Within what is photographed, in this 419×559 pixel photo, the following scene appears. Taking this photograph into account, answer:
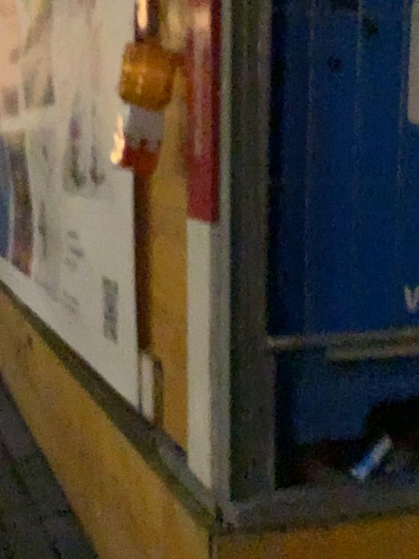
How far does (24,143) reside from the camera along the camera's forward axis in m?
3.86

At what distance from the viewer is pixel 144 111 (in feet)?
6.47

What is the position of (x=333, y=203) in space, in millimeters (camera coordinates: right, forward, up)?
(237, 1876, 145)

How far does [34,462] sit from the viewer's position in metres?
3.54

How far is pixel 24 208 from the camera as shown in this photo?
154 inches

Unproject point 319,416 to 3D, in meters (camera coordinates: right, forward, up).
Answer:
(0.22, 1.97, -0.27)

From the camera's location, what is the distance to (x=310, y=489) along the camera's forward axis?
74.3 inches

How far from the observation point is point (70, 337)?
9.90ft

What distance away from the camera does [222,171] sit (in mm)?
1746

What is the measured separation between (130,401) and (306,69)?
91 cm

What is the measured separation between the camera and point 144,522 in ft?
7.13

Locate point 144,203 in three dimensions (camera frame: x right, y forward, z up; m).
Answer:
(-0.15, 2.23, 0.17)

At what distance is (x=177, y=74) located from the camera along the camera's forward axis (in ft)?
6.21
